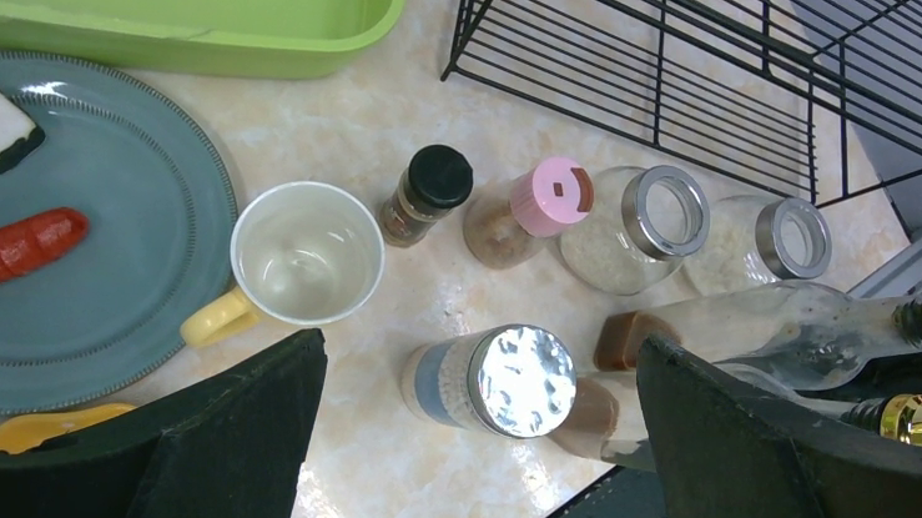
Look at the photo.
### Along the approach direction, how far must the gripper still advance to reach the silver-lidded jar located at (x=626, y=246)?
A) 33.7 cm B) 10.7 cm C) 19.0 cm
C

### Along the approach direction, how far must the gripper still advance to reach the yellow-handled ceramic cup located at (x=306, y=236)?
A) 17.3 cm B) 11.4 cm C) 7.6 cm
A

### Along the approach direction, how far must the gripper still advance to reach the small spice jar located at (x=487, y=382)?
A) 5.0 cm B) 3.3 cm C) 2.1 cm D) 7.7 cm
A

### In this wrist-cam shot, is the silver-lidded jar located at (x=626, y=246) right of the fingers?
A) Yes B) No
A

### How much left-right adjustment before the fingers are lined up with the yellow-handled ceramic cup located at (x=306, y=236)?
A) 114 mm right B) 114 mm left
B

